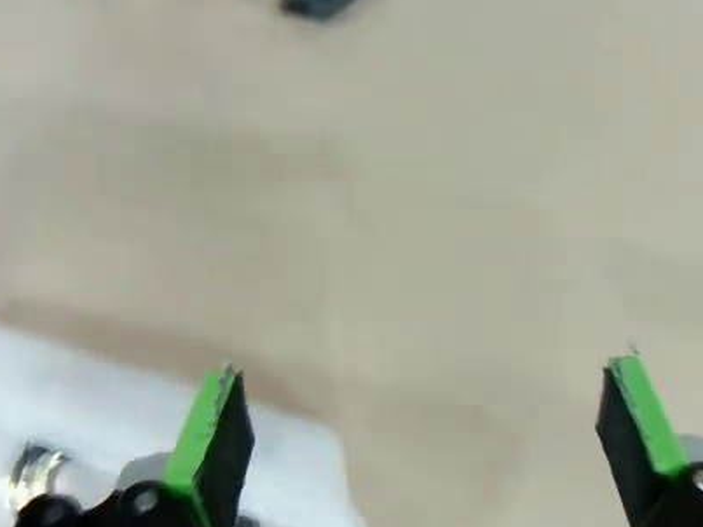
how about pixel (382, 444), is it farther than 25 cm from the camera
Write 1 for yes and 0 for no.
1
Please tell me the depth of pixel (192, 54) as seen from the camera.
Roughly 32.8 cm.
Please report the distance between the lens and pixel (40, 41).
Roughly 33.3 cm.
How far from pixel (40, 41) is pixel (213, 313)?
Roughly 19.4 cm.
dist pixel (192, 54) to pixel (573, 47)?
Roughly 20.7 cm.
